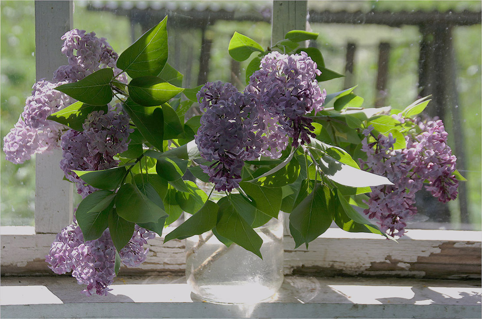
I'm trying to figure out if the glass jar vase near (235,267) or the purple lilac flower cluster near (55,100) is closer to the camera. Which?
purple lilac flower cluster
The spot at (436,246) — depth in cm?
90
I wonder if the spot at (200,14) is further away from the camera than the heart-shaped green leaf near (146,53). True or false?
true
